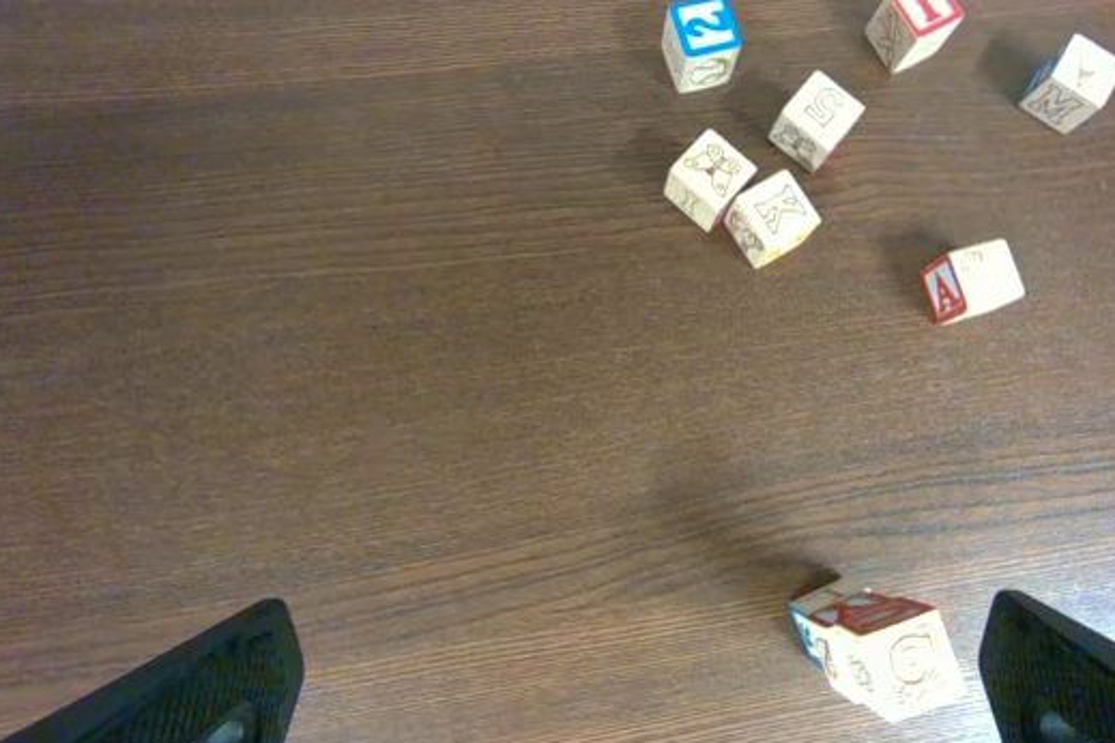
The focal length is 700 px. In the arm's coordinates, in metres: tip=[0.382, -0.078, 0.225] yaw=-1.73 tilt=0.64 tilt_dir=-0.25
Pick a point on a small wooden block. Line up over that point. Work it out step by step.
Small wooden block: at (1077, 78)
Spot straight below the gripper: (607, 552)
Error right in the picture ≈ 0.234 m
Error up in the picture ≈ 0.240 m
Picture right, in the arm's axes = (cos(yaw), sin(yaw)) = (cos(-1.73), sin(-1.73)) = (-0.159, -0.987)
Picture up, in the arm's axes = (-sin(yaw), cos(yaw)) = (0.987, -0.159)
Move = error right × picture right + error up × picture up = 0.234 × (-0.159, -0.987) + 0.240 × (0.987, -0.159) = (0.200, -0.269) m
Goal = tip + move = (0.382, -0.078) + (0.200, -0.269) = (0.582, -0.347) m
Distance to move = √(0.200² + (-0.269)²) = 0.335 m
Lined up before moving (within 0.02 m)? 0.335 ≥ 0.02, so no
